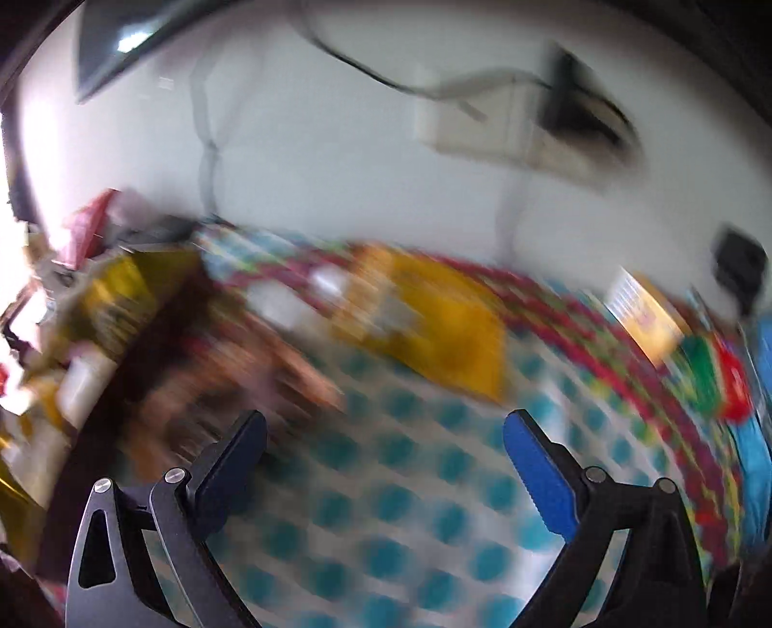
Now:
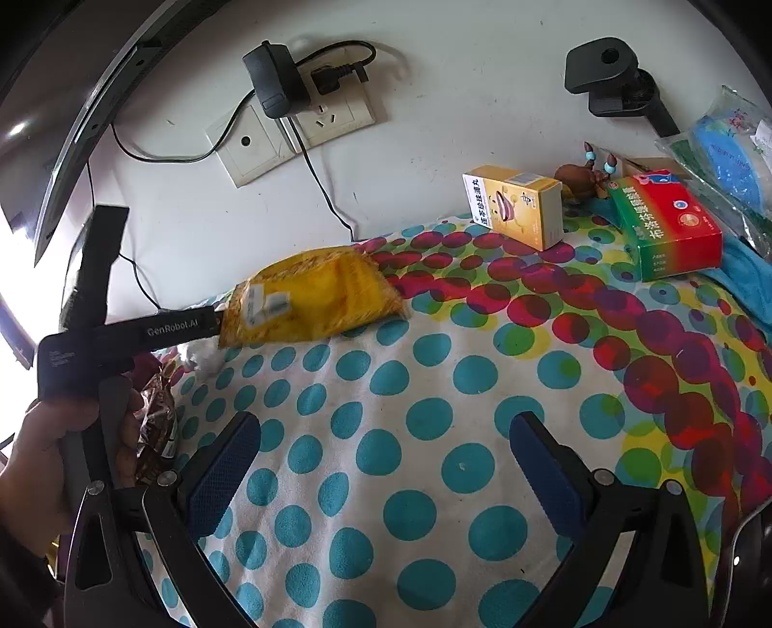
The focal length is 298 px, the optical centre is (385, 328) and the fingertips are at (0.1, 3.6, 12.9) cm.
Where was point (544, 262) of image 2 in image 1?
[651, 370]
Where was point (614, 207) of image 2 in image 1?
[695, 350]
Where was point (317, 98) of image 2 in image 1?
[566, 130]
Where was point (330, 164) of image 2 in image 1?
[534, 191]
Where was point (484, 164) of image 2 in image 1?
[642, 274]
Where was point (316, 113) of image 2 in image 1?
[555, 141]
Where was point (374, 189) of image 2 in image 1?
[549, 236]
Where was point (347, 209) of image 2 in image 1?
[516, 236]
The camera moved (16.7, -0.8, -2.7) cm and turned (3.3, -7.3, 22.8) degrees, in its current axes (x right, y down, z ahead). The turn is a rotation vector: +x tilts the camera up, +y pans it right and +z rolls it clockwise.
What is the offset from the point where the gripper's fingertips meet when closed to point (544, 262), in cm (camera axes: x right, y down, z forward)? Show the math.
Same point in image 1: (651, 370)
Lens distortion: too large to triangulate
Depth: about 19.2 cm
Right of the camera: about 11.6 cm
Down from the camera: about -4.8 cm
From the fingertips = (right, down, depth) - fingertips = (11.6, -4.8, 19.2) - (0.1, 3.6, 12.9) = (11.5, -8.4, 6.3) cm
Between the fingers? no
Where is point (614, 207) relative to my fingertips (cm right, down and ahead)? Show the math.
Same point in image 1: (695, 350)
Lens distortion: too large to triangulate
Depth: about 17.9 cm
Right of the camera: about 19.2 cm
Down from the camera: about -10.1 cm
From the fingertips = (right, down, depth) - fingertips = (19.2, -10.1, 17.9) - (0.1, 3.6, 12.9) = (19.1, -13.7, 5.0) cm
Between the fingers? no
